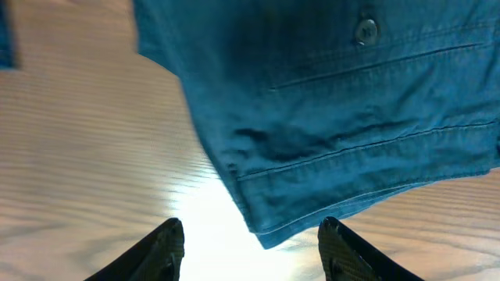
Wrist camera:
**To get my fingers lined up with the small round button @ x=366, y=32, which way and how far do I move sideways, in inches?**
3.3 to the right

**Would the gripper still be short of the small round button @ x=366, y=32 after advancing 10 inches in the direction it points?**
no

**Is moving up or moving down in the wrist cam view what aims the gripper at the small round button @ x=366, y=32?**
up

